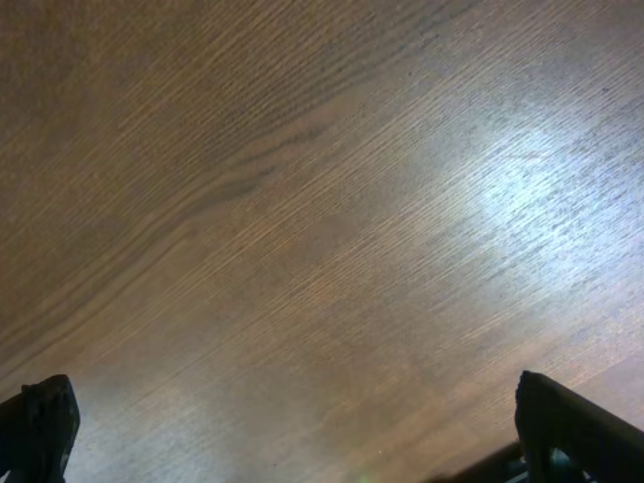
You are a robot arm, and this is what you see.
the surface at <141, 277> distance from lens (centimetres) ... 26.7
3D distance between the surface at <507, 78> and the surface at <450, 27> (centimetres) ... 4.4
range the surface at <423, 193> to the surface at <279, 113> (centimetres) ... 9.9
viewer distance to the surface at <423, 193> (centimetres) ... 26.9
the surface at <383, 191> observed depth (centimetres) ... 26.5
the surface at <141, 277> ↔ the surface at <383, 191> distance (centimetres) ... 15.9
